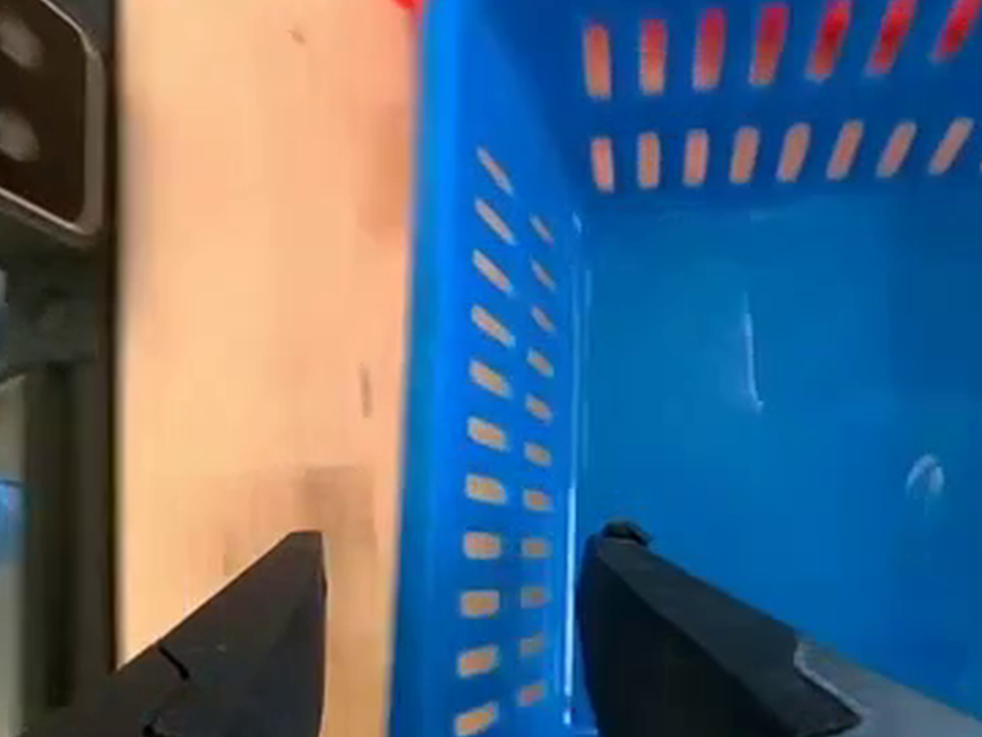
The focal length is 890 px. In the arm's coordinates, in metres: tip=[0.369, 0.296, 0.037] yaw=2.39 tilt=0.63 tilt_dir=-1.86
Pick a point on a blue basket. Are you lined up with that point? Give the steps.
Blue basket: at (822, 298)
Going straight down, the gripper lands at: (456, 566)
Error right in the image ≈ 0.052 m
Error up in the image ≈ 0.043 m
Image right, in the arm's axes = (cos(yaw), sin(yaw)) = (cos(2.39), sin(2.39)) = (-0.731, 0.683)
Image up, in the arm's axes = (-sin(yaw), cos(yaw)) = (-0.683, -0.731)
Move = error right × image right + error up × image up = 0.052 × (-0.731, 0.683) + 0.043 × (-0.683, -0.731) = (-0.067, 0.004) m
Goal = tip + move = (0.369, 0.296) + (-0.067, 0.004) = (0.302, 0.300) m
Distance to move = √((-0.067)² + 0.004²) = 0.067 m
Lined up (within 0.02 m)? 0.067 ≥ 0.02, so no
